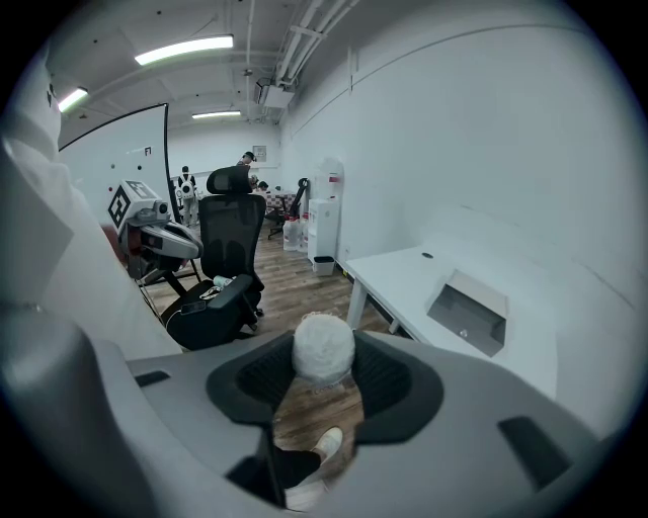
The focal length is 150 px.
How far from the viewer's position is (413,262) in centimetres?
66.2

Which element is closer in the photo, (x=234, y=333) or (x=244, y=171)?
(x=234, y=333)

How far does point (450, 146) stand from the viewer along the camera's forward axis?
1.852 ft

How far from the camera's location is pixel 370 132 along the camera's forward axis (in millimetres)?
1042

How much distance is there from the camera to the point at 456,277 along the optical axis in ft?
1.437

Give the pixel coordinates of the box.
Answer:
[467,315]

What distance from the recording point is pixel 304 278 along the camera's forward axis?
172.2cm

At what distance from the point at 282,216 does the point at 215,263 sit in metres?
1.688

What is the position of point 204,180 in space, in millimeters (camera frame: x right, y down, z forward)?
(-3592, -2285, 3562)

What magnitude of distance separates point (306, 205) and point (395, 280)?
2382 mm

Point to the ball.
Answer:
(324,346)

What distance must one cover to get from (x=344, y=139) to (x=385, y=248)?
1211mm

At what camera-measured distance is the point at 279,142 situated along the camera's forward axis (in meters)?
3.929

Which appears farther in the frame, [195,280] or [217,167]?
[217,167]

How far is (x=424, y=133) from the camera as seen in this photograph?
66.4cm

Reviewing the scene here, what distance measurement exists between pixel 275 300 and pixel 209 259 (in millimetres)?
731

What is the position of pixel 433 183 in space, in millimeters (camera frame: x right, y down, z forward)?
(625, -422, 715)

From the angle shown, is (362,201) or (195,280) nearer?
(362,201)

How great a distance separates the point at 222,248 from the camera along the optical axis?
83.0cm
